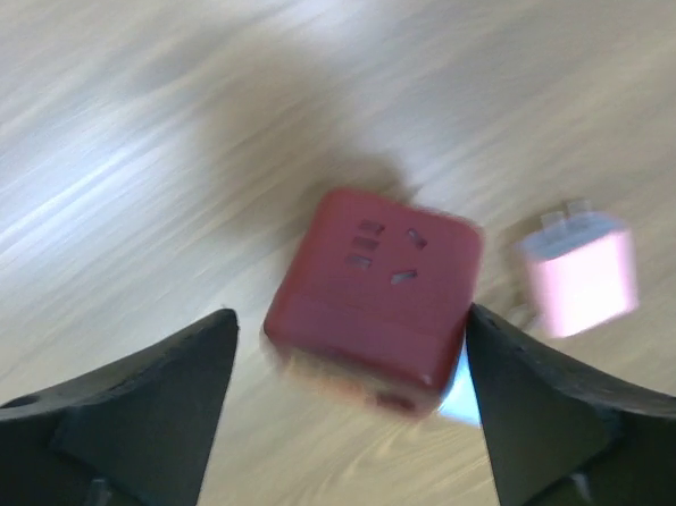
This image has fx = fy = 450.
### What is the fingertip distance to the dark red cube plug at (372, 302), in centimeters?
1.9 cm.

